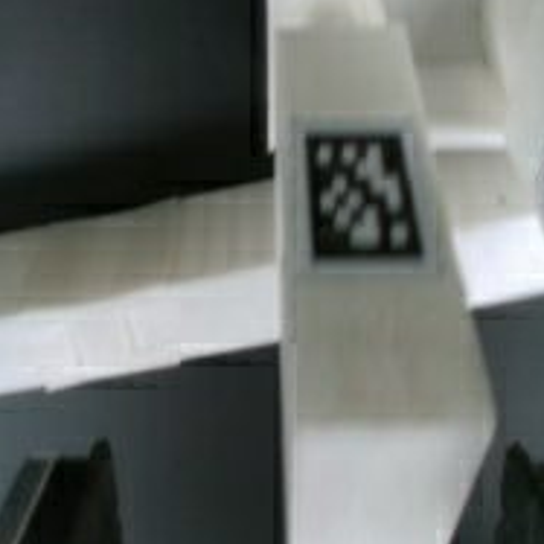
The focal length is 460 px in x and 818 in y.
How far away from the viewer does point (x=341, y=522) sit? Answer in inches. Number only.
2.8
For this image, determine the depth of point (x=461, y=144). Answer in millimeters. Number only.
136
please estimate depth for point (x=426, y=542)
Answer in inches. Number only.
2.9
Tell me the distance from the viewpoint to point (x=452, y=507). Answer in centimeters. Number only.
7.2
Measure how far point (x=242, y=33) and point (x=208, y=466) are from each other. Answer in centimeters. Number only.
13.3
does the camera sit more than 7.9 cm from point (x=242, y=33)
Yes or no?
Yes.
